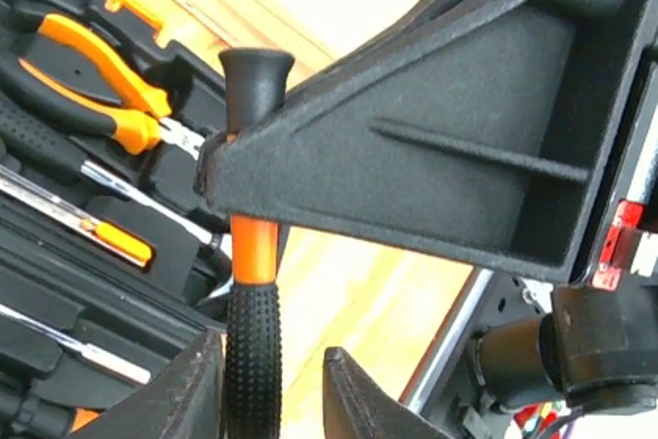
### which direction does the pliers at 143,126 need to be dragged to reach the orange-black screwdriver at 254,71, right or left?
Right

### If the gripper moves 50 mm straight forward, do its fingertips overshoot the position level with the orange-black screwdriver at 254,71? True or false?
True

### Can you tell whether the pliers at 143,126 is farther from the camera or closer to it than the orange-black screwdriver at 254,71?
Farther

